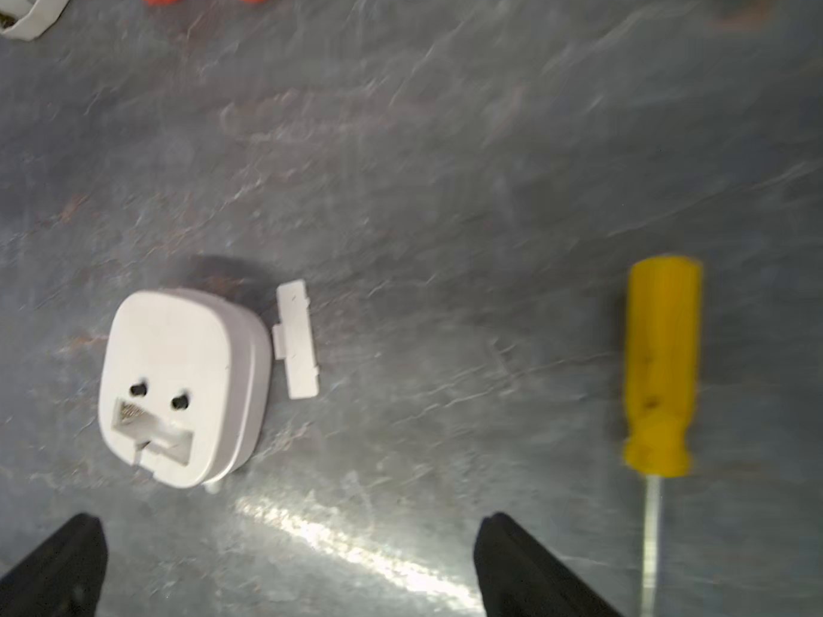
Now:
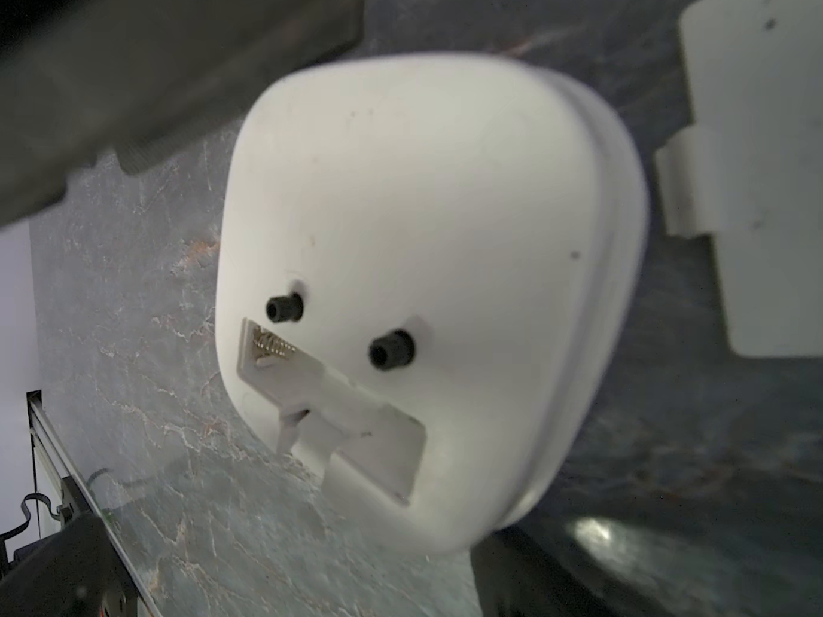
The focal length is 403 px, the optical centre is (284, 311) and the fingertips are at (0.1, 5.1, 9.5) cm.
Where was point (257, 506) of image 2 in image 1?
[108, 516]
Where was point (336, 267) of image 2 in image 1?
[160, 370]
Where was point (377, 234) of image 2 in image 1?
[175, 355]
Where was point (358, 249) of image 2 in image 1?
[168, 360]
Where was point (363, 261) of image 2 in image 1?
[170, 365]
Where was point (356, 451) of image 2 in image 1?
[170, 451]
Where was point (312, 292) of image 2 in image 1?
[150, 382]
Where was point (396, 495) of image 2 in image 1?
[184, 463]
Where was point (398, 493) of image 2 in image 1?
[179, 458]
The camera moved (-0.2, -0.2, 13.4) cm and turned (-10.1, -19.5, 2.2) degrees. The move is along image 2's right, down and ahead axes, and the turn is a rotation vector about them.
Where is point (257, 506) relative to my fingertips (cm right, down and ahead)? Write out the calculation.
Same point in image 1: (108, 516)
Lens distortion: small
Without the rotation = (108, 516) rotated by (10.1, 19.5, -2.2) degrees = (267, 424)
Disparity in y = 424 - 506 = -82 px
Pixels from centre = 424 - 311 = 113 px
Depth = (focal length * move down - pixels from centre * move ahead) / disparity = (403 * (-0.2) - 113 * 13.4) / (-82) = (-80.6 - 1514.2) / (-82) = -1594.8 / (-82) = 19.4 cm
Right of the camera: about -1.3 cm
Down from the camera: about 8.8 cm
Offset = (right, down, depth) - fingertips = (-1.3, 8.8, 19.4) - (0.1, 5.1, 9.5) = (-1.4, 3.7, 9.9) cm
Would closing now pinch that exact spot? no
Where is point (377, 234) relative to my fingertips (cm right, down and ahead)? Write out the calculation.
Same point in image 1: (175, 355)
Lens distortion: small
Without the rotation = (175, 355) rotated by (10.1, 19.5, -2.2) degrees = (316, 284)
Disparity in x = 316 - 377 = -61 px
Pixels from centre = 316 - 284 = 32 px
Depth = (focal length * move right - pixels from centre * move ahead) / disparity = (403 * (-0.2) - 32 * 13.4) / (-61) = (-80.6 - 428.8) / (-61) = -509.4 / (-61) = 8.4 cm
Right of the camera = (x - centre x) * depth / focal length = (377 - 284) * 8.4 / 403 = 1.9 cm
Down from the camera = (y - centre y) * depth / focal length = (234 - 311) * 8.4 / 403 = -1.6 cm
Offset = (right, down, depth) - fingertips = (1.9, -1.6, 8.4) - (0.1, 5.1, 9.5) = (1.8, -6.7, -1.1) cm
Would closing now pinch that exact spot? no
